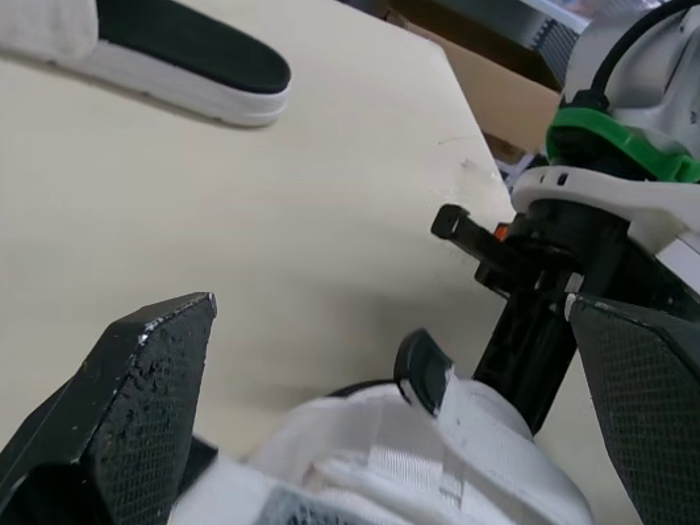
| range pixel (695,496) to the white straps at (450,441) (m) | 0.06 |
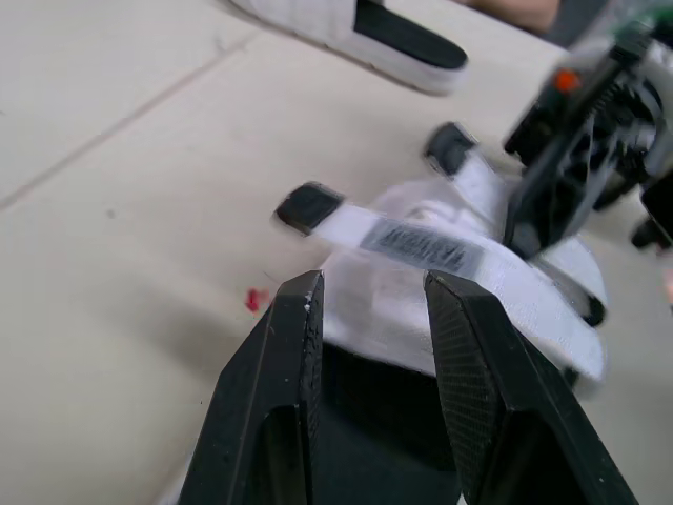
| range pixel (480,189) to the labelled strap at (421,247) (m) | 0.04 |
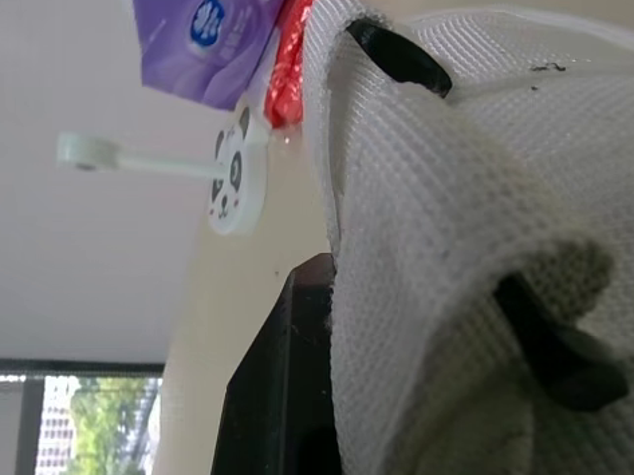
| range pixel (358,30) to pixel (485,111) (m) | 0.02 |
